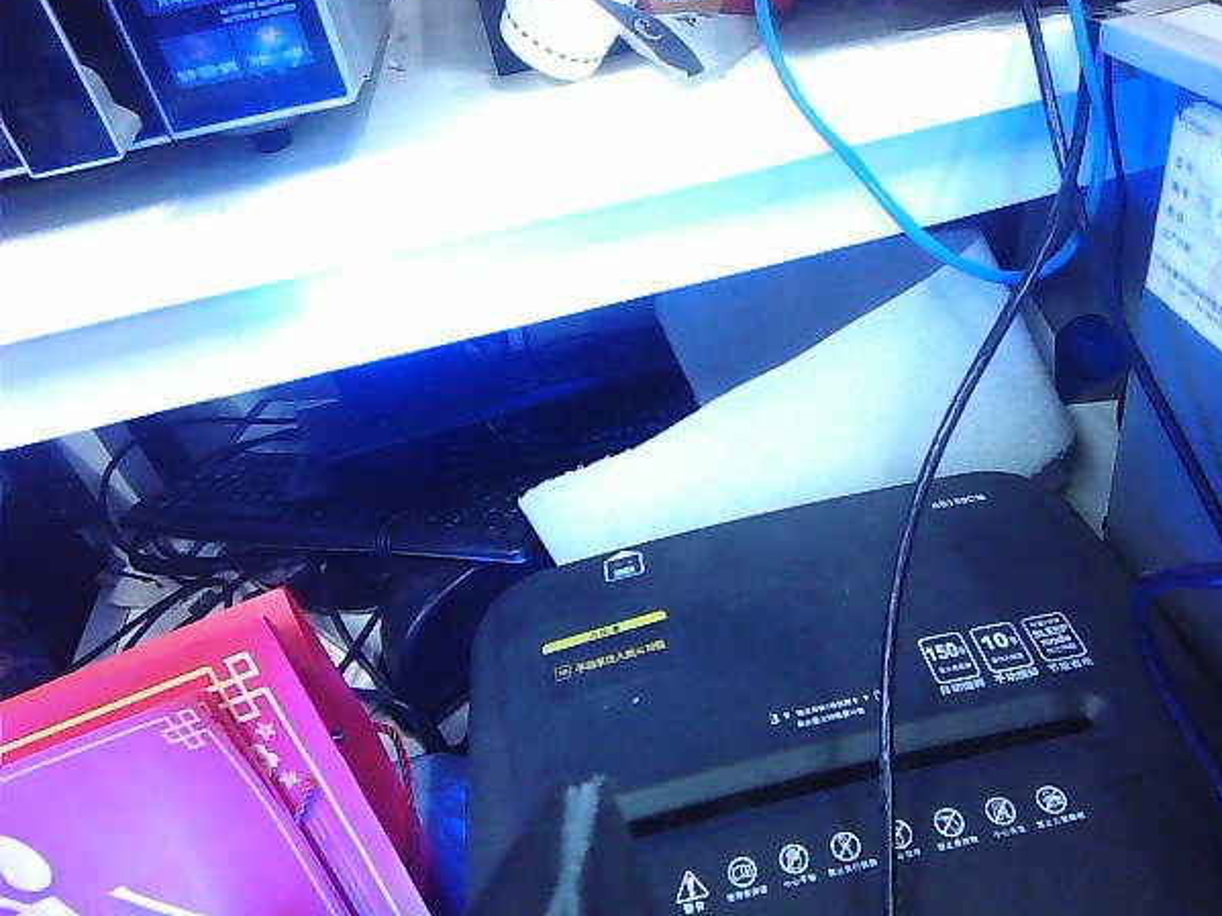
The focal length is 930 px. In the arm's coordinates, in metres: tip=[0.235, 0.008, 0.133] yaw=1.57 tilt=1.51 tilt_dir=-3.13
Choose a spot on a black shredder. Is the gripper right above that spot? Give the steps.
Black shredder: at (817, 713)
Where the gripper would land: below the picture
Offset right in the picture: about 0.024 m
Offset up in the picture: about 0.219 m
Picture right, in the arm's axes = (cos(yaw), sin(yaw)) = (cos(1.57), sin(1.57)) = (0.001, 1.000)
Picture up, in the arm's axes = (-sin(yaw), cos(yaw)) = (-1.000, 0.001)
Move = offset right * picture right + offset up * picture up = 0.024 * (0.001, 1.000) + 0.219 * (-1.000, 0.001) = (-0.219, 0.024) m
New position = tip + move = (0.235, 0.008) + (-0.219, 0.024) = (0.016, 0.032) m
Length of the move = sqrt((-0.219)^2 + 0.024^2) = 0.220 m
Lined up (within 0.02 m)? 0.220 >= 0.02, so no
